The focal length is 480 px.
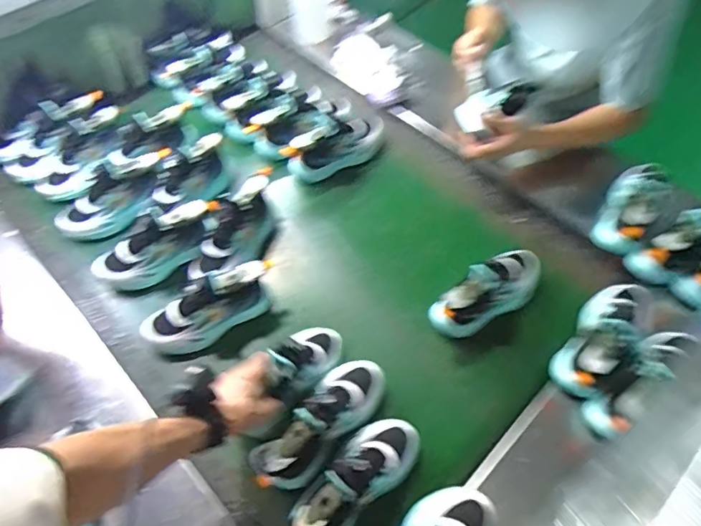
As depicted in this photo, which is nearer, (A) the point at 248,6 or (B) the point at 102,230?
(B) the point at 102,230

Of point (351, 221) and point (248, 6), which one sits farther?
point (248, 6)

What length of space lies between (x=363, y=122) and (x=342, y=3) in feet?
1.478

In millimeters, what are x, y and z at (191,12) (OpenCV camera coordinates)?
(-381, -598, 1153)

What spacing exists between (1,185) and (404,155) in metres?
0.857

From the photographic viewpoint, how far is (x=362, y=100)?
3.687 ft

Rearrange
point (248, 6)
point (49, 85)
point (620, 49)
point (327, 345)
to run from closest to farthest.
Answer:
point (327, 345), point (620, 49), point (49, 85), point (248, 6)

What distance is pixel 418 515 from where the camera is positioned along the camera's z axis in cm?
64.1

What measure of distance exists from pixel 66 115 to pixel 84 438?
2.818ft

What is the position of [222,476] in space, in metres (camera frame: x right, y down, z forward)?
(-0.194, 0.324, 0.732)

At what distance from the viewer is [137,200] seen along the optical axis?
94.3 cm

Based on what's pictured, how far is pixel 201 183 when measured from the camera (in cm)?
95.2

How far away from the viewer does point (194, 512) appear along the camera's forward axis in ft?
2.222

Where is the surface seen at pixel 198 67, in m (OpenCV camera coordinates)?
(-0.352, -0.454, 1.121)

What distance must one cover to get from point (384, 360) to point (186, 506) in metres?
0.367

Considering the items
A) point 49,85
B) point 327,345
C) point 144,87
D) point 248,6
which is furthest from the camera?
point 248,6

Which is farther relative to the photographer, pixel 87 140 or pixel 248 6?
pixel 248 6

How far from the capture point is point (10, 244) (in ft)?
3.088

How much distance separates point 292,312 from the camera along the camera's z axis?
87.6 centimetres

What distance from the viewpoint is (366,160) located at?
3.439ft

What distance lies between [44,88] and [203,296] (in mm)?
596

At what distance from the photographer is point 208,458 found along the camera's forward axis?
0.748 m

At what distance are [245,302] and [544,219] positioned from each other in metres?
0.606
